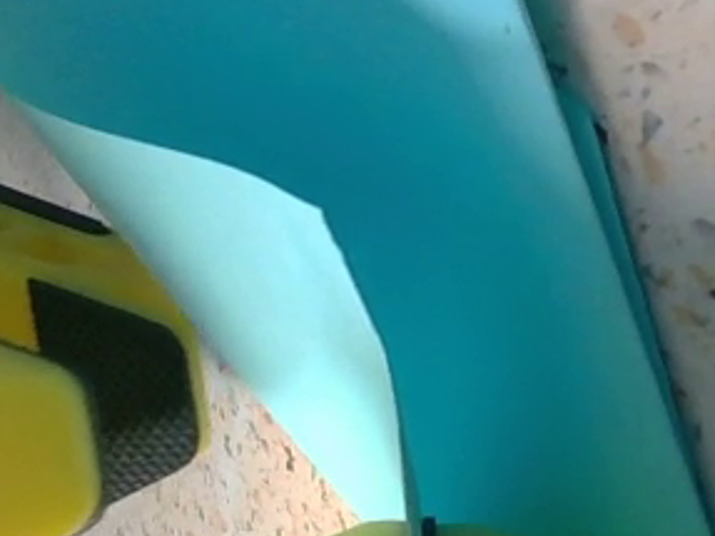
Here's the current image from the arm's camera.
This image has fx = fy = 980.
What margin of depth does pixel (454, 492) have over pixel (708, 128), in cm?
Answer:
3.2 cm
What margin of depth does pixel (56, 198) have over pixel (41, 524), in cm?
Answer:
16.0 cm
What margin of depth does pixel (115, 307) have over pixel (559, 295), in cm?
Answer:
2.5 cm
From where this photo was taken, how far away is pixel (75, 375), in cm?
Answer:
9.3 cm
Distance, pixel (115, 307) to pixel (559, 295), in cm?
Answer:
5.1 cm
Length of the straight line joining pixel (75, 375) and pixel (454, 492), in cm?
Answer:
4.0 cm
In the actual world, pixel (708, 128) is how far from pixel (41, 524), in cm?
Answer:
6.7 cm
